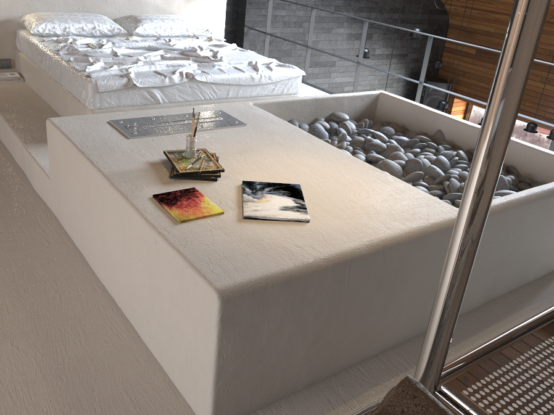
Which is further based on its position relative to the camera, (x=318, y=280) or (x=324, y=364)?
(x=324, y=364)

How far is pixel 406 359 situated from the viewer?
2358mm

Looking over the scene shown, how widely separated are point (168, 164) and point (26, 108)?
227 cm

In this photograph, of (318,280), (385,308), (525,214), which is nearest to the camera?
(318,280)

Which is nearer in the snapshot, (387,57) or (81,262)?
(81,262)

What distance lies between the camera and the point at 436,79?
33.8ft

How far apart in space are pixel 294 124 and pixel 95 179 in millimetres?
1780

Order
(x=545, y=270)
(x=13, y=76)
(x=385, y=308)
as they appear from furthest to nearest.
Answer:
(x=13, y=76) > (x=545, y=270) > (x=385, y=308)

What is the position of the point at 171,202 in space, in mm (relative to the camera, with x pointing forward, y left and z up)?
(2163, 417, 20)

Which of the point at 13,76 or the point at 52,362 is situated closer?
the point at 52,362

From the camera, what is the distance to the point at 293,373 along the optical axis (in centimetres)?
205

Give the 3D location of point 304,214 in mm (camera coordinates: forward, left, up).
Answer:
(2179, -110, -27)

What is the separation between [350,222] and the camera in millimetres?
2192

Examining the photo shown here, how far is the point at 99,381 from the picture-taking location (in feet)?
6.82

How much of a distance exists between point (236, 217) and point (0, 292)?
1206mm

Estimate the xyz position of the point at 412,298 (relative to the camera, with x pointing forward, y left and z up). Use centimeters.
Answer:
(234, -58, -39)

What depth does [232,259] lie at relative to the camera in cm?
185

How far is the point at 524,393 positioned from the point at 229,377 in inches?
56.6

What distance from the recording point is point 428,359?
49cm

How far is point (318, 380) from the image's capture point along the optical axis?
7.15ft

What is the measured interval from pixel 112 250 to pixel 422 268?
1.33m

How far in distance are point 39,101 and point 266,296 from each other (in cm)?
346

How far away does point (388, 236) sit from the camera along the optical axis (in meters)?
2.12
